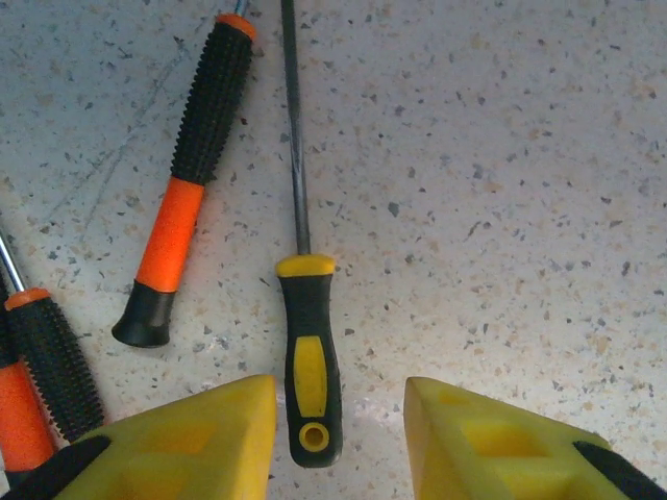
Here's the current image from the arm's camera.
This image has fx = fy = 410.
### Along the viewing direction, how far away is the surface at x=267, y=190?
12.1 cm

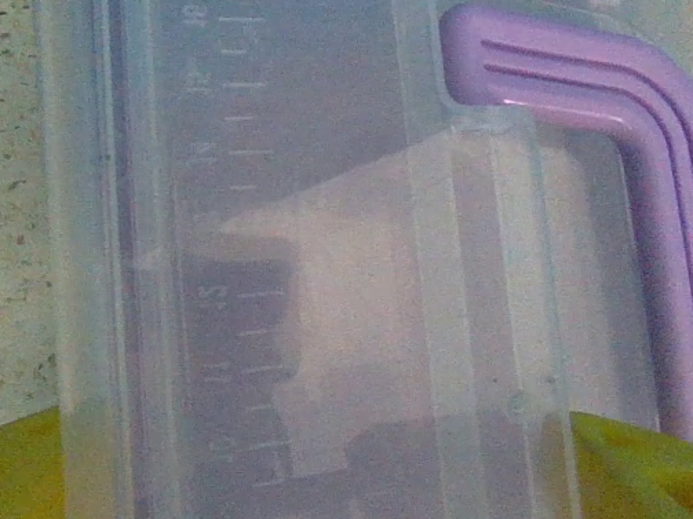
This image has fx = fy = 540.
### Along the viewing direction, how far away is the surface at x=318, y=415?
8.3 cm

